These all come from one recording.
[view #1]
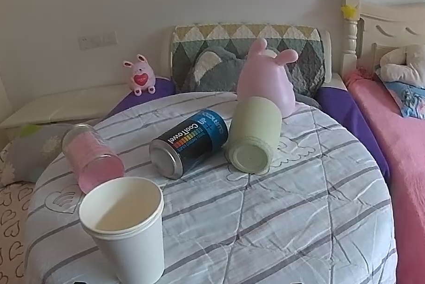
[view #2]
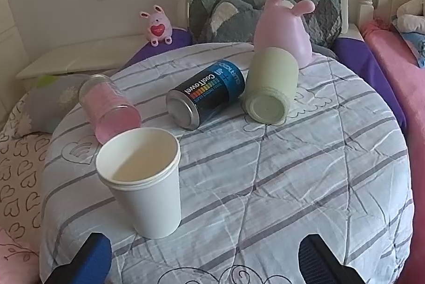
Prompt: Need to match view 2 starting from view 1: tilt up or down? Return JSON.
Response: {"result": "down"}

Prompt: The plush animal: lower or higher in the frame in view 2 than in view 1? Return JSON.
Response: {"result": "higher"}

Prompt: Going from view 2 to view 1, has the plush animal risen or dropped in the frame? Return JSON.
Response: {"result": "dropped"}

